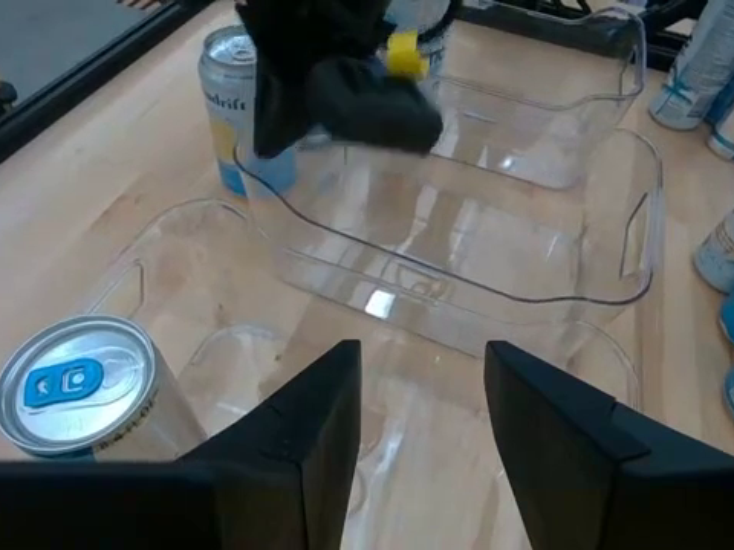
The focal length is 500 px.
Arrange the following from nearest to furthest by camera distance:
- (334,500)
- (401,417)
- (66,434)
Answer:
(334,500) → (66,434) → (401,417)

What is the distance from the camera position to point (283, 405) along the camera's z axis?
73 millimetres

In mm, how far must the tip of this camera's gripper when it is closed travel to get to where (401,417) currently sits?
216

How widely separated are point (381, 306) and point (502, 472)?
0.456 feet

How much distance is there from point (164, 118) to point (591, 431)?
0.502m

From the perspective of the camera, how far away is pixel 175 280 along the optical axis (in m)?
0.368

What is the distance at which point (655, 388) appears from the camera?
0.335 metres

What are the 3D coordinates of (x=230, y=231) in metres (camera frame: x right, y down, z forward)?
(-0.109, -0.035, 0.399)

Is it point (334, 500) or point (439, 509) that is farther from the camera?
point (439, 509)

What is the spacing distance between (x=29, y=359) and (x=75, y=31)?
2515mm

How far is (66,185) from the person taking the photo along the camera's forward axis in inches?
16.47

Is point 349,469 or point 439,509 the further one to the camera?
point 439,509

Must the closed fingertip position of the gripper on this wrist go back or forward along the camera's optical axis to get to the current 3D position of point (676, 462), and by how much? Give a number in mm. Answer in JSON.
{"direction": "back", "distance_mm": 53}

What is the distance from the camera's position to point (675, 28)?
621 millimetres

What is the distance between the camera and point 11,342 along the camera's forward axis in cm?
33.0

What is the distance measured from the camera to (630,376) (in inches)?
13.39

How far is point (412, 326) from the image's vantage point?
1.167ft

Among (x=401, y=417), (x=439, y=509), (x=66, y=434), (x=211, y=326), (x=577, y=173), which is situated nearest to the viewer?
(x=66, y=434)

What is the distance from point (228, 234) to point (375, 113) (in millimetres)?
238

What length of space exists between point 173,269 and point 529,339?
267 mm

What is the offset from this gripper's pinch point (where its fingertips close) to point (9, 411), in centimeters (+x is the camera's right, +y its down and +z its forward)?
(-13.3, 2.5, 5.8)

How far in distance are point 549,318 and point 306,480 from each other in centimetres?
34.2

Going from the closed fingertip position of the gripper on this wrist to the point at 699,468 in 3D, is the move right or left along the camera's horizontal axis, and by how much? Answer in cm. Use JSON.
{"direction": "right", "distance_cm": 2.4}

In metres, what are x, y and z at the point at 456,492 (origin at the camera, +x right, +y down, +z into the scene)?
(0.053, 0.128, 0.287)

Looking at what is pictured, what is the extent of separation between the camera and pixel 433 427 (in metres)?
0.311

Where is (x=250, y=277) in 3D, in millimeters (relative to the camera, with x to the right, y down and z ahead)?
(-87, 2, 373)

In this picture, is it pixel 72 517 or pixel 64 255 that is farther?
pixel 64 255
